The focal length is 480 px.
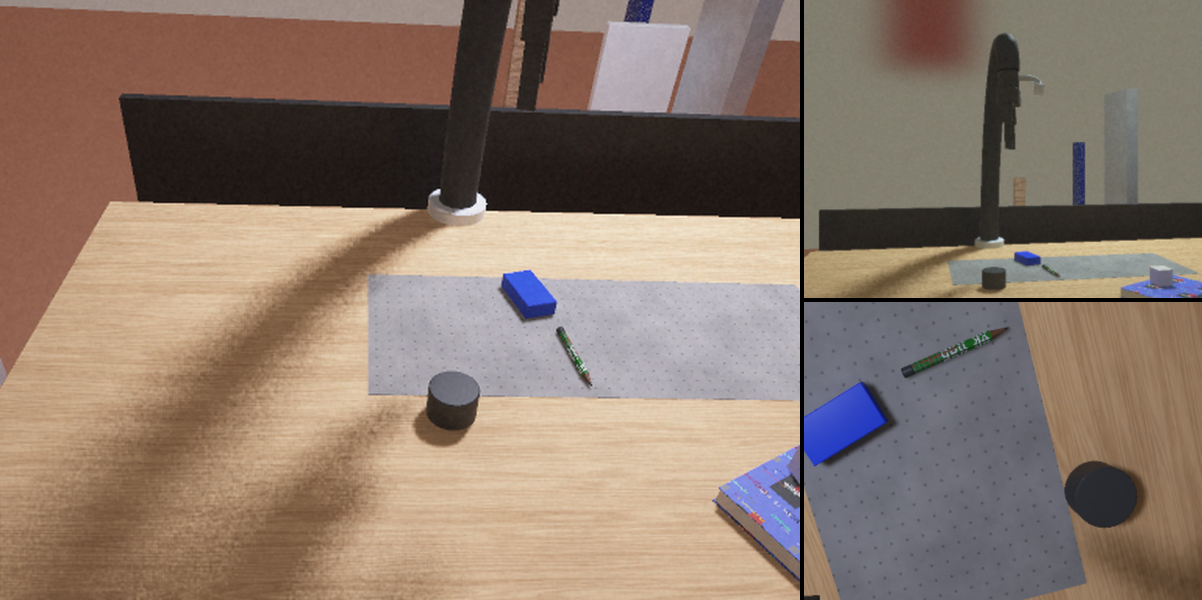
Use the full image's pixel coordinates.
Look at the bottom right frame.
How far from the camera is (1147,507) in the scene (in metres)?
0.46

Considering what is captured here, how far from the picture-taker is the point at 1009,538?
1.479ft

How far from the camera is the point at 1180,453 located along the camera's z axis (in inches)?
18.15

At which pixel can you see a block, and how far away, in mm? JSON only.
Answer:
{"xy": [838, 423], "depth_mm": 396}

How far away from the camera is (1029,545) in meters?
0.45

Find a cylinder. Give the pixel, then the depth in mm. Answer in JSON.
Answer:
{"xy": [1100, 493], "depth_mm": 418}

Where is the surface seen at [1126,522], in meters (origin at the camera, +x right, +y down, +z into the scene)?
(0.113, 0.066, 0.463)

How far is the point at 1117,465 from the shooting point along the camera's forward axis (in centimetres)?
45.5

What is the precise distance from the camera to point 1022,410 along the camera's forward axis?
43.6 cm

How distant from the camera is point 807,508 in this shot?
0.42 meters

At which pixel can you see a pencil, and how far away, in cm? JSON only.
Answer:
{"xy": [952, 352], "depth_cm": 41.3}

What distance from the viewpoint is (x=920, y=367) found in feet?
1.35
